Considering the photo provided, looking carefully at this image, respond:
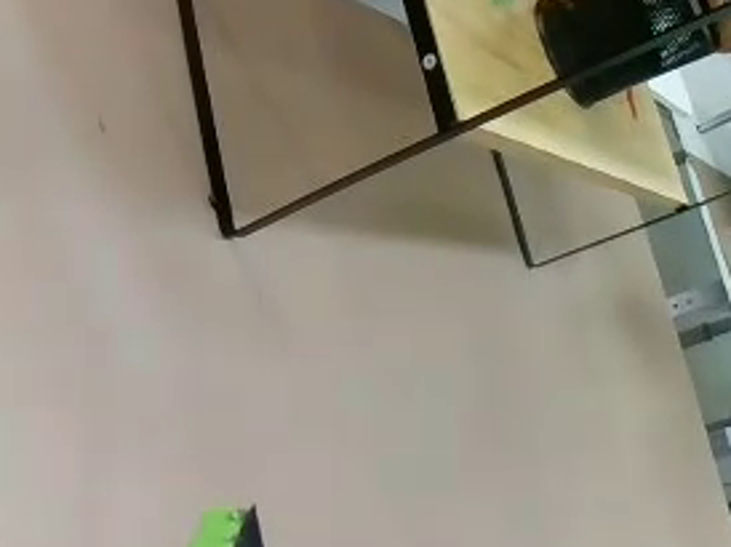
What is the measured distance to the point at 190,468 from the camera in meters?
0.467

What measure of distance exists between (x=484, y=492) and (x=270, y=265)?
0.783 ft

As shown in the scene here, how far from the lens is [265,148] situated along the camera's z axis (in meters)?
0.606

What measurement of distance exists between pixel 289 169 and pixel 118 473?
25.5cm

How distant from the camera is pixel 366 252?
2.173ft

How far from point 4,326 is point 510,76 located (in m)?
0.304

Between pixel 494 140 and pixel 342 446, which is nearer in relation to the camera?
pixel 494 140

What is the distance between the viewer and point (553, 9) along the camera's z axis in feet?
1.985

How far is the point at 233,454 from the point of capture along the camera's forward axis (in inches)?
19.49

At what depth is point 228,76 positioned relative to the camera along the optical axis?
600 millimetres

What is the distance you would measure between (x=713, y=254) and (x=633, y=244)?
35.06 inches

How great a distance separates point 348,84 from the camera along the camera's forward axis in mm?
719

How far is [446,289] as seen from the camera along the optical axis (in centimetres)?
73.2

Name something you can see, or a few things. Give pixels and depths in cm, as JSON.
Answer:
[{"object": "shelf", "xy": [449, 1], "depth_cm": 50.0}]

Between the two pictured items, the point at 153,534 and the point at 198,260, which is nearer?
the point at 153,534

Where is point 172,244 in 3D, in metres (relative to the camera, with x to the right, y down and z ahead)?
(-0.103, -0.015, 0.508)

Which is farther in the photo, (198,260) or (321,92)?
(321,92)

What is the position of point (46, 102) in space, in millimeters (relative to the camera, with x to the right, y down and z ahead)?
(-162, -84, 465)
